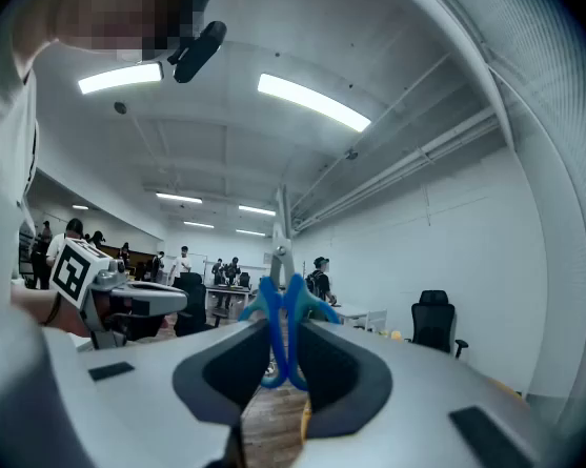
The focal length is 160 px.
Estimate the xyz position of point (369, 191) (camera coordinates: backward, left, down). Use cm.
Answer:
(-264.1, -135.5, -74.7)

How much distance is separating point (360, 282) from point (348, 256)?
0.687 meters

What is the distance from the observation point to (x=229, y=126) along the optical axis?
8.694 ft

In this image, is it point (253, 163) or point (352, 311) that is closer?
point (352, 311)

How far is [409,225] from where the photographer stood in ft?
7.334

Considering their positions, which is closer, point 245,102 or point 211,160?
point 245,102

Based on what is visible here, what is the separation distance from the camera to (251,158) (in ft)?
11.409

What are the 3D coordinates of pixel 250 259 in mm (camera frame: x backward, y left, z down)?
(-5922, 1616, 971)

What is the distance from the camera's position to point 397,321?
2.037 m

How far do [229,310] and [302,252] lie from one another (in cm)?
323.2

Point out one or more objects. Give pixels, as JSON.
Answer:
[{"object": "scissors", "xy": [278, 294]}, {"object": "black office chair", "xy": [435, 313]}]

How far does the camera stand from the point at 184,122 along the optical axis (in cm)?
241.3

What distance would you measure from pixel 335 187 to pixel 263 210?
199.4 cm

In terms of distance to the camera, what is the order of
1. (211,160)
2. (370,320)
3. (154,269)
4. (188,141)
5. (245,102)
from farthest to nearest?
(154,269)
(211,160)
(188,141)
(245,102)
(370,320)

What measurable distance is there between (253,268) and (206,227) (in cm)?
249.4

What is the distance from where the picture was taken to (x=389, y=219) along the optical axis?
2.645 metres

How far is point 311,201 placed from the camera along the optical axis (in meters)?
4.818

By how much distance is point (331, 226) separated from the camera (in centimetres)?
439.6
